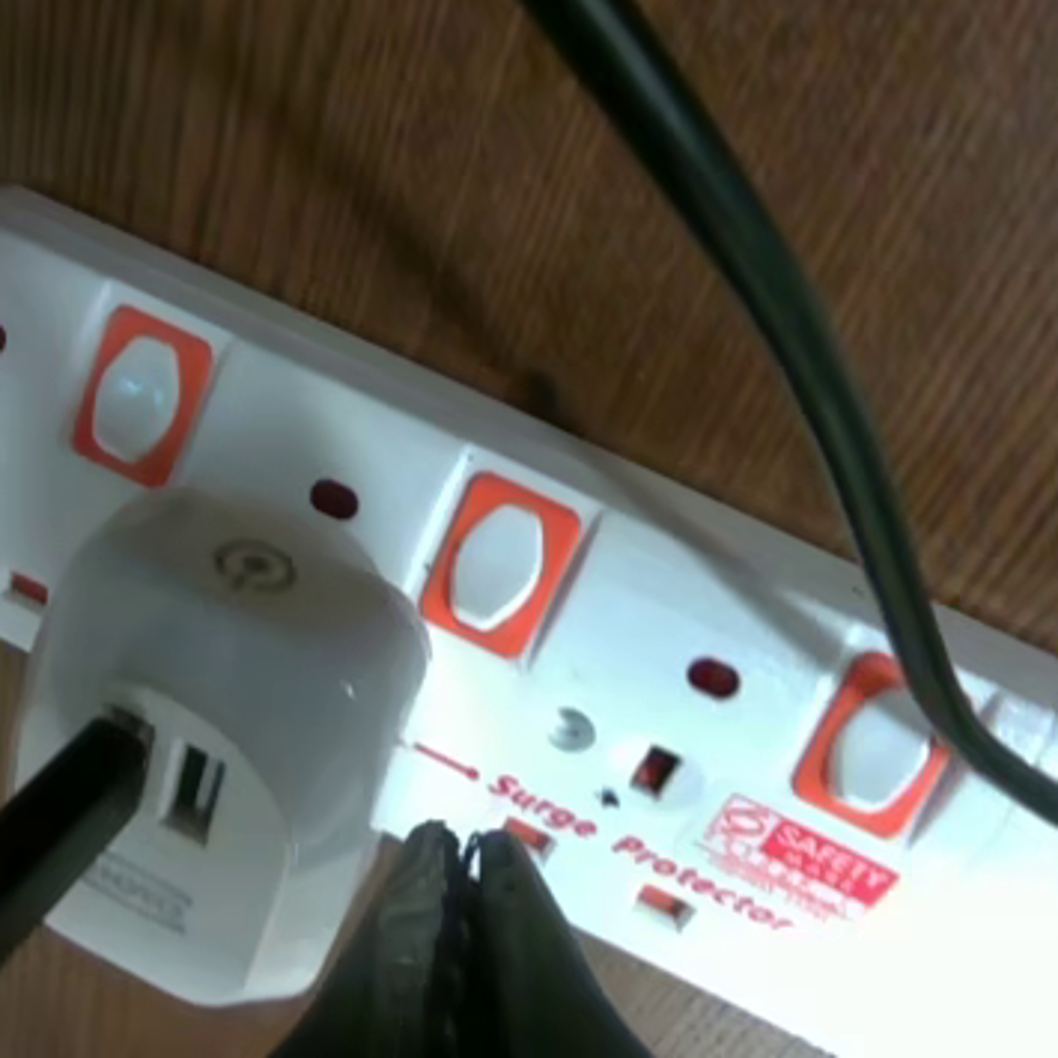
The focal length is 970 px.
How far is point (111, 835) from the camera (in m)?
0.11
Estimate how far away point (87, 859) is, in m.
0.10
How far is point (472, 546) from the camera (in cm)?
12.7
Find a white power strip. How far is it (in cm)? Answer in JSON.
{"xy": [770, 844], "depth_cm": 13.1}
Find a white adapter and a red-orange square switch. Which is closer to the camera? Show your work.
White adapter: pixel (233, 630), depth ≈ 10.4 cm
Red-orange square switch: pixel (147, 382), depth ≈ 13.1 cm
Depths: 10.4 < 13.1
Closer: white adapter
